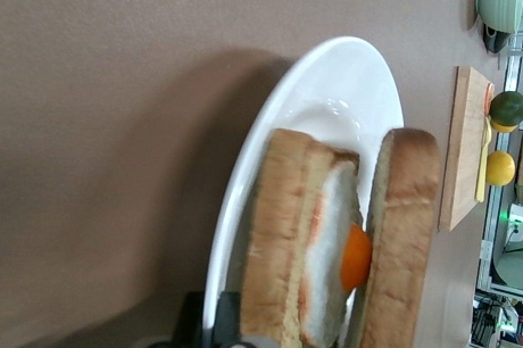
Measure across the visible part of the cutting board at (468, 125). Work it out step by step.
Physical size ≈ 23.3 cm
Endpoints: (456, 224), (475, 69)
Size in the image = √((475 − 456)² + (224 − 69)²) = 156 px
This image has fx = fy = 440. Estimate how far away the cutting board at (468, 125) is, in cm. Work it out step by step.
Depth = focal length × physical size / size in the image = 440 × 23.3 / 156 = 65.7 cm
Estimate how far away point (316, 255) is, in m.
0.174
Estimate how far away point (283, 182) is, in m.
0.155
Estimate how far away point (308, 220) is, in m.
0.166
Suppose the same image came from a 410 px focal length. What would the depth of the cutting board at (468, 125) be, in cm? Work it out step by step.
Depth = focal length × physical size / size in the image = 410 × 23.3 / 156 = 61.2 cm
